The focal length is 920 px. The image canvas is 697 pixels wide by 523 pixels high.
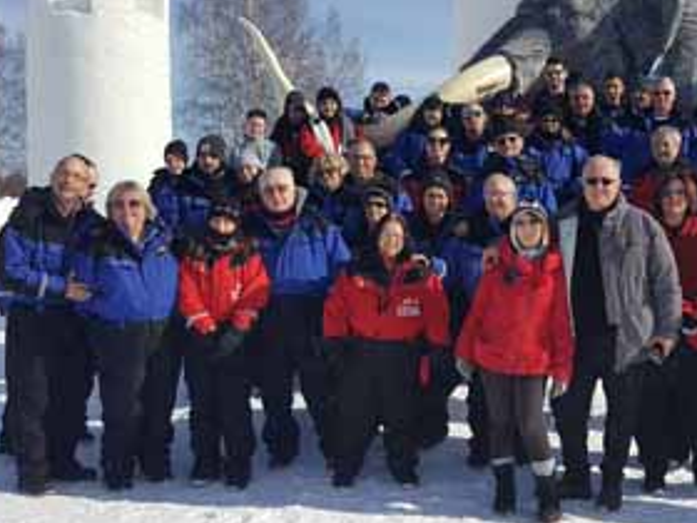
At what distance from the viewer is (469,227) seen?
4949mm

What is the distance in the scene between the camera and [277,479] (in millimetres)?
4921

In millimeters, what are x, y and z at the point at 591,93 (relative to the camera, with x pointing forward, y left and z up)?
(5796, -1561, 1085)

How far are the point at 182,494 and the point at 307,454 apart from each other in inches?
33.1

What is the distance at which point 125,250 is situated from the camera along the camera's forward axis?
4724mm

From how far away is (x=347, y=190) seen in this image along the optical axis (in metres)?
5.26

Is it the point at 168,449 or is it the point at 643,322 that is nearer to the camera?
the point at 643,322

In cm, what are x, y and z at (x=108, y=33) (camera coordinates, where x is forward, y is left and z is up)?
(2009, 495, 476)

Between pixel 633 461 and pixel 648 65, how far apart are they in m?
3.20

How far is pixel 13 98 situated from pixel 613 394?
30.8 m

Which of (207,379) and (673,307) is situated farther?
(207,379)

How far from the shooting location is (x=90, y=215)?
485cm

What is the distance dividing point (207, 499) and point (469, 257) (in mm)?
1786

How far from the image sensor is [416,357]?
478 cm

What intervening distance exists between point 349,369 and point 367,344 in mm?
169

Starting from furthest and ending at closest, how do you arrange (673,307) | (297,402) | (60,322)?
(297,402), (60,322), (673,307)

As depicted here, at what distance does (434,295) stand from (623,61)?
3.28 m

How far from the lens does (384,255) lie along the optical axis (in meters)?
4.66

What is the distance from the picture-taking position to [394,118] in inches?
254

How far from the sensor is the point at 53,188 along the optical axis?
15.9ft

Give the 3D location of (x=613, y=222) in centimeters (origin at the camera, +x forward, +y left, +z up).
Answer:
(413, -122, 18)

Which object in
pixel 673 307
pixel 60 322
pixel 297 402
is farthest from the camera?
pixel 297 402

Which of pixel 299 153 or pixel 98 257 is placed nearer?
pixel 98 257
